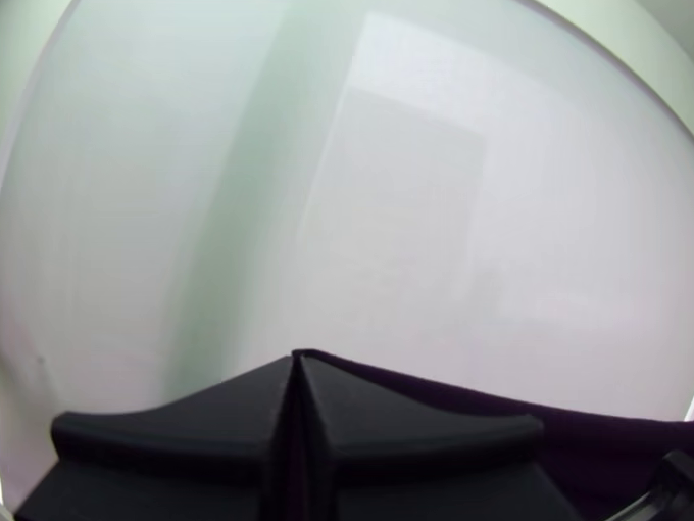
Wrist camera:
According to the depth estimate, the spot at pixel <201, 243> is 19.8 inches from the camera.
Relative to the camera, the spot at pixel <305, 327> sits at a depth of 20.6 inches.
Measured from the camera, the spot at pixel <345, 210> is 20.5 inches away.
